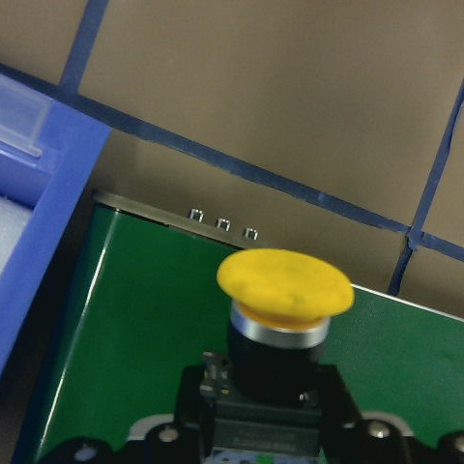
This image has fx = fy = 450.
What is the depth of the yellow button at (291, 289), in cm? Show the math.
Physical size: about 4.4 cm
Edge pixels: (217, 271), (351, 305)
Apparent size = sqrt((351 - 217)^2 + (305 - 271)^2) = 138 px
Distance from the camera = focal length * physical size / apparent size = 450 * 4.4 / 138 = 14.3 cm
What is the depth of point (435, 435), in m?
0.254
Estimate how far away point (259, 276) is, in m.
0.144
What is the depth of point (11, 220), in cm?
21.3
